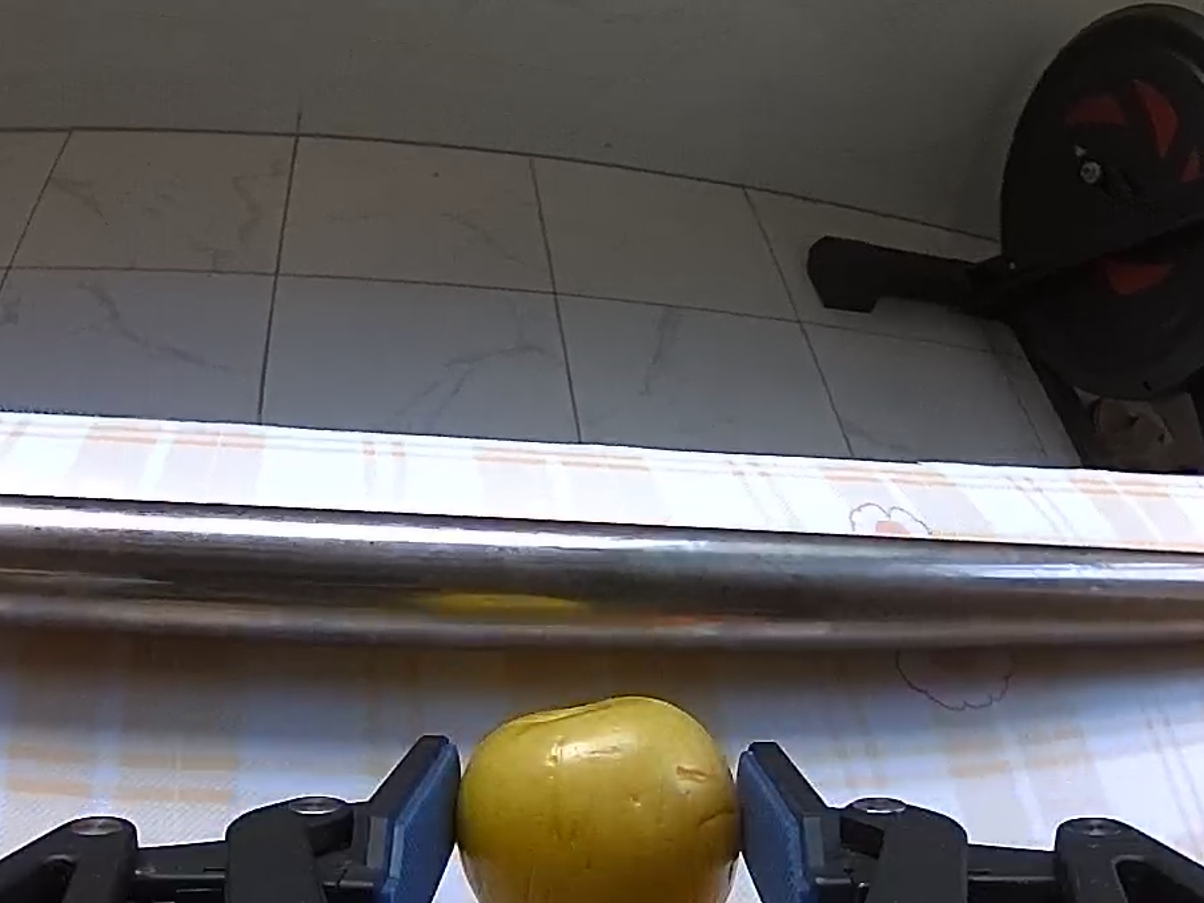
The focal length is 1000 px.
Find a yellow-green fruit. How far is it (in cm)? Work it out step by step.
Pixel: (600, 813)
Opposite edges: (465, 866), (737, 814)
Size in pixels = sqrt((737 - 465)^2 + (866 - 814)^2) = 277 px
True size: about 3.9 cm
Distance = focal length * true size / size in pixels = 1000 * 3.9 / 277 = 14.1 cm
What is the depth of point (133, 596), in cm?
18.5
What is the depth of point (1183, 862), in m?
0.083
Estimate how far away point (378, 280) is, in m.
1.017
